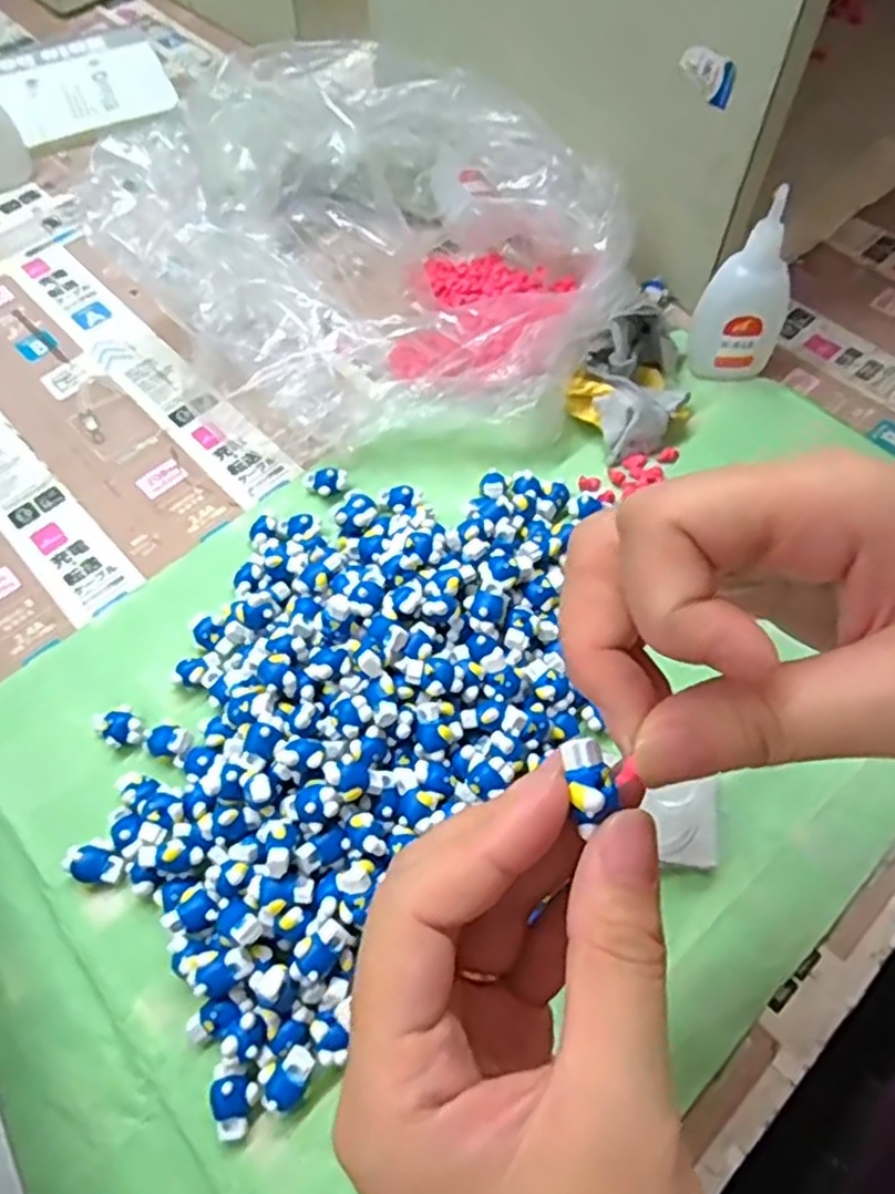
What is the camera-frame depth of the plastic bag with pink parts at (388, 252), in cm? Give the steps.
Edges: (85, 228), (630, 228)
Actual size across the view ≈ 28.8 cm
Apparent size = 630 - 85 = 545 px
Focal length ≈ 760 px
Depth = focal length × actual size / apparent size = 760 × 28.8 / 545 = 40.2 cm
